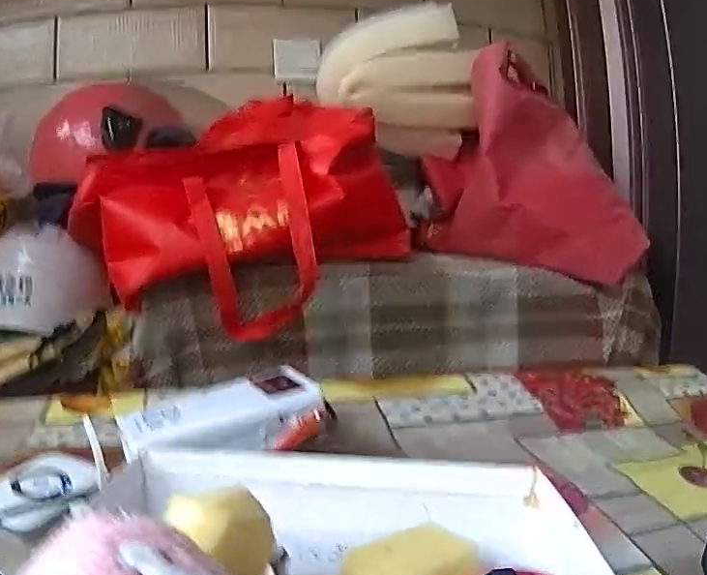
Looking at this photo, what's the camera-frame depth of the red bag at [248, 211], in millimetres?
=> I'd estimate 688 mm.
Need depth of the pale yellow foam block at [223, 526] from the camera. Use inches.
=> The camera is 8.1 in from the pale yellow foam block at [223, 526].
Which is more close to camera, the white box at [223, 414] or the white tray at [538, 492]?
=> Looks like the white tray.
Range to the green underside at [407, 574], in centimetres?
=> That's 23.5 cm.
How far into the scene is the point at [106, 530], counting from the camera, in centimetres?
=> That's 12.6 cm.
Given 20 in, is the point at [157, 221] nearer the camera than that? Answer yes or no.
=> No
